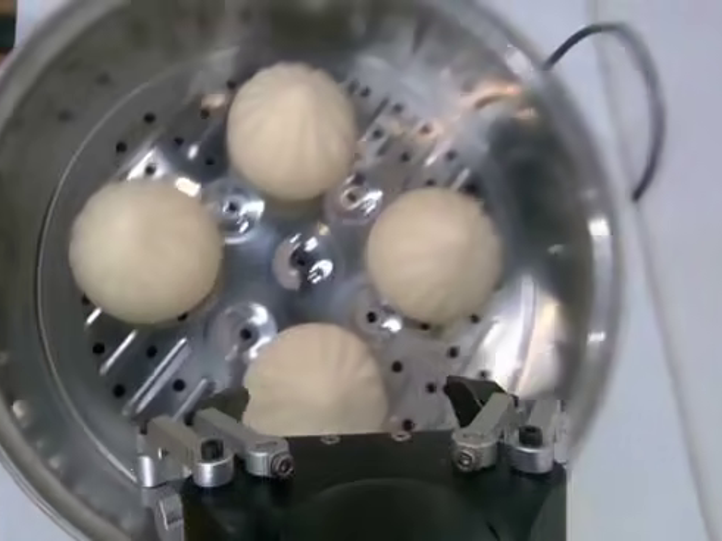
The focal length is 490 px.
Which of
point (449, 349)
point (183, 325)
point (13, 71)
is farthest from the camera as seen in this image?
point (449, 349)

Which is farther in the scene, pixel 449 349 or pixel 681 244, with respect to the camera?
pixel 681 244

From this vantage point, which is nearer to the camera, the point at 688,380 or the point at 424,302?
the point at 424,302

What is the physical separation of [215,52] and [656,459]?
51.0 centimetres

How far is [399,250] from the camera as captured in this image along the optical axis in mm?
248

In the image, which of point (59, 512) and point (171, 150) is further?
point (171, 150)

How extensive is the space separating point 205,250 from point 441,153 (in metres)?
0.15

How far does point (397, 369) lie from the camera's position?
278 mm

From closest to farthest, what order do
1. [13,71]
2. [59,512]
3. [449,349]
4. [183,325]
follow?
[59,512], [13,71], [183,325], [449,349]

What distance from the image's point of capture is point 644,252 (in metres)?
0.51

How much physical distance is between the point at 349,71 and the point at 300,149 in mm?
96

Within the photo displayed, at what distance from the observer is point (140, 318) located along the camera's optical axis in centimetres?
23.2

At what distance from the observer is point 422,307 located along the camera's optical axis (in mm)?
256

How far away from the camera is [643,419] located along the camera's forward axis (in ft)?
1.56

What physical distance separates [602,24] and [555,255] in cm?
40.4

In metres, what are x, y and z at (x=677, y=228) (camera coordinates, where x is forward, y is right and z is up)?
(0.473, 0.293, 0.039)

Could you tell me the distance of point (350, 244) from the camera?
288 millimetres

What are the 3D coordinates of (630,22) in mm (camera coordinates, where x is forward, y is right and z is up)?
(510, 269, 249)

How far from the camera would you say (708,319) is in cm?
44.8

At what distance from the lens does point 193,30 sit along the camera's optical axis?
26.8cm

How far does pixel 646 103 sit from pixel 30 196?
20.99 inches

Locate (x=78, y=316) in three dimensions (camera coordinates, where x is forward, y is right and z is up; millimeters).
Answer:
(245, -151, -25)

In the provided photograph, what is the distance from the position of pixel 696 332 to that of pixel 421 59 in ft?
1.20
